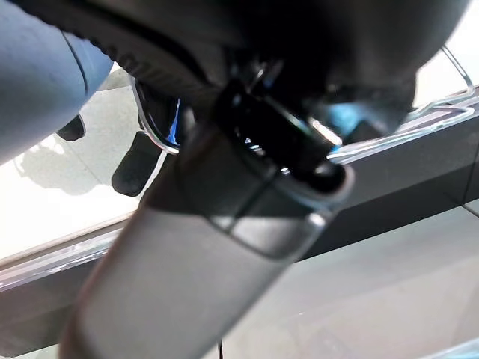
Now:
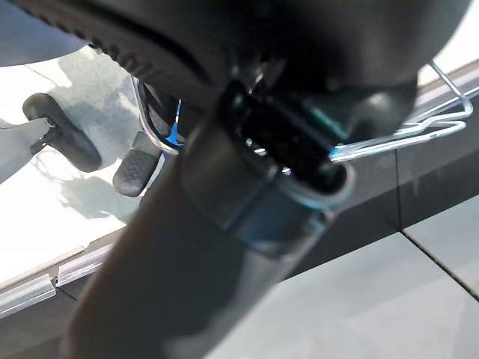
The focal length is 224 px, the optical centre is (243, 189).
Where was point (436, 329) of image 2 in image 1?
out of view
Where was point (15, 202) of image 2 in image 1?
[125, 142]
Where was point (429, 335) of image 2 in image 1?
out of view
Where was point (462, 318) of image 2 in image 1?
out of view
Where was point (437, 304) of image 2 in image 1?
out of view
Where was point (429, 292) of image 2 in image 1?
out of view
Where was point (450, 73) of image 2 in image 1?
out of view
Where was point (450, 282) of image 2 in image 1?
out of view
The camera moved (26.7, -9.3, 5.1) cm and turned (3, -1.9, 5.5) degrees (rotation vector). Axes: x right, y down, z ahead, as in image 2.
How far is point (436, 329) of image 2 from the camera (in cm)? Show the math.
Same point in image 1: out of view, so can't triangulate
Depth by eye ≈ 41.1 cm
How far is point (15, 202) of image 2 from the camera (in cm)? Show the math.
Same point in image 1: (125, 142)
Lens distortion: too large to triangulate
Depth by eye ≈ 52.9 cm
